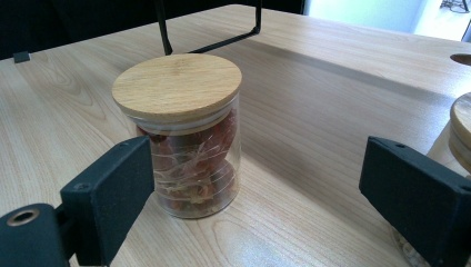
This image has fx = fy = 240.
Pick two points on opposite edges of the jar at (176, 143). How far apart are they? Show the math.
Physical size ≈ 10.0 cm
Edges: (176, 55), (176, 215)
Size in the image = 215 - 55 = 160 px
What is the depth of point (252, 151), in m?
0.20
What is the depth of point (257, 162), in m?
0.20
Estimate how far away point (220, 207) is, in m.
0.16
